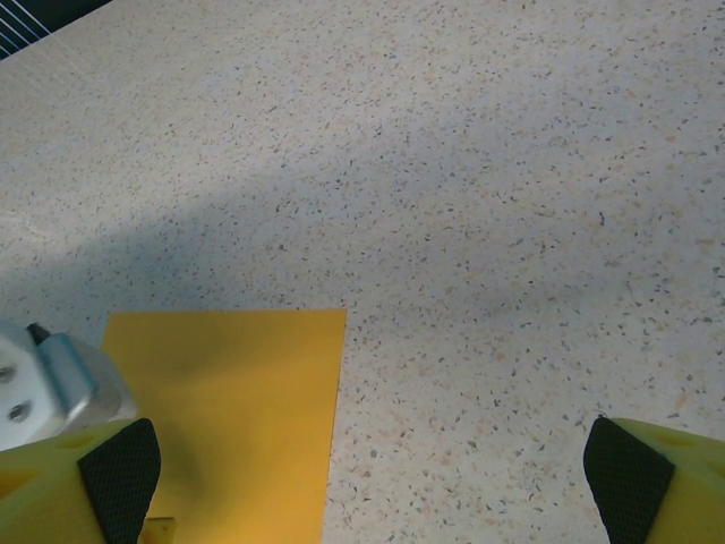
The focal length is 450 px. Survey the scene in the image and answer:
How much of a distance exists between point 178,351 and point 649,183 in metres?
0.298

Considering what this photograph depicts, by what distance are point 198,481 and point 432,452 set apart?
0.139m

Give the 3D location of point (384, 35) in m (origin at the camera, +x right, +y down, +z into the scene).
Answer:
(0.016, -0.185, 0.339)

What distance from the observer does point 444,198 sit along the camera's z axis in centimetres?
26.7

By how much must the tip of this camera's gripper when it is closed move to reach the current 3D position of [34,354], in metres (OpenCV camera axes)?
(-0.118, -0.007, 0.062)

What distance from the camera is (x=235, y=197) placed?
332 millimetres

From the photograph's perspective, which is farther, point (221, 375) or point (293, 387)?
point (221, 375)

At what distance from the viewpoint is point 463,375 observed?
225 mm

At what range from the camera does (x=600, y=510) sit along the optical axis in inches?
3.51

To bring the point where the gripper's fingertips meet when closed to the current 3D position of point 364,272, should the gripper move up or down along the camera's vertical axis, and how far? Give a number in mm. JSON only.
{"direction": "up", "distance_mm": 37}

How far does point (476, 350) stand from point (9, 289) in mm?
410

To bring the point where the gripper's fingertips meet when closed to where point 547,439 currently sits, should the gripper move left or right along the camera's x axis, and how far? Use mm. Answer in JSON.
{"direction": "right", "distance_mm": 83}

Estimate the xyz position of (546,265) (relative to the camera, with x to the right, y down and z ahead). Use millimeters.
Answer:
(95, -6, 231)

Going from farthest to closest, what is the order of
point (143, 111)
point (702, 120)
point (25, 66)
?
point (25, 66), point (143, 111), point (702, 120)

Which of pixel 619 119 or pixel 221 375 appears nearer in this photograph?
pixel 619 119

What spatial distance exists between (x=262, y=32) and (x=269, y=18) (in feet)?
0.055

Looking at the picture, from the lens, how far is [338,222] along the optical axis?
0.947 ft

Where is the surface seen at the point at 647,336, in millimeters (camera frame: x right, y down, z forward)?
(130, 27, 202)

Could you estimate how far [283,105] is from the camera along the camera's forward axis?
1.150ft

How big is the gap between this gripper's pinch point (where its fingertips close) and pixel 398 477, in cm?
14.2

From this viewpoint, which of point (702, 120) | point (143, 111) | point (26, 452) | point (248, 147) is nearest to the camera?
point (26, 452)

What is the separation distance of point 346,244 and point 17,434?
186 mm

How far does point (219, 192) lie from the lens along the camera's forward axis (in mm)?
340

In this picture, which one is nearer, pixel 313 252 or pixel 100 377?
pixel 100 377

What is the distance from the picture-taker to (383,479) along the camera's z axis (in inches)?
8.67

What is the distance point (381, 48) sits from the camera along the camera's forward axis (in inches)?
13.18

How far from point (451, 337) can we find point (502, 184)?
95 millimetres
